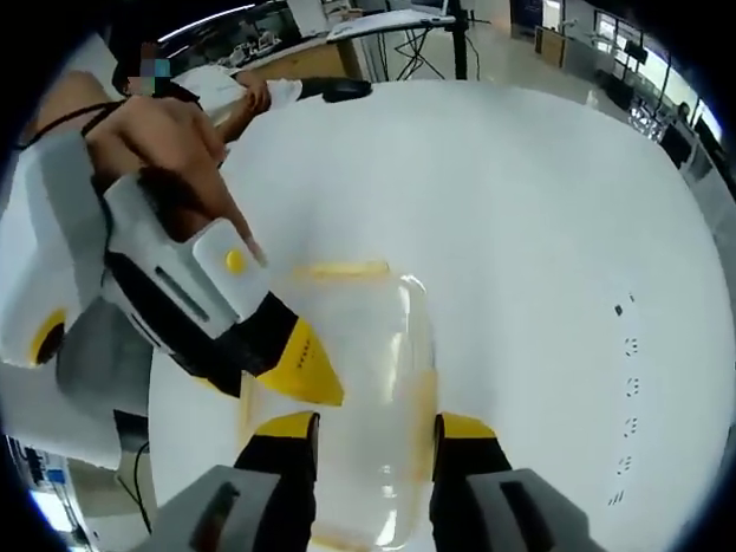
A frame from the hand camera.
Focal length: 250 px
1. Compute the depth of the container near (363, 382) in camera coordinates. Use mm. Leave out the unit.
187
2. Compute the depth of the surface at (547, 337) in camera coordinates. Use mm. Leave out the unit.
168
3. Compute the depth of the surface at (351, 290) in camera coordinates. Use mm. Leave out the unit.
224
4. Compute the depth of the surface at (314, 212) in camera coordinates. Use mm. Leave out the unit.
274
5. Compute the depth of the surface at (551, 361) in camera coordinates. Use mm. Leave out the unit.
159
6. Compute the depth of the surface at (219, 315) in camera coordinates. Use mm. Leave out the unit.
65
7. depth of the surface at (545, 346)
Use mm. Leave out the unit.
165
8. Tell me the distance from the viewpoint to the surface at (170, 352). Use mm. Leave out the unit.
100
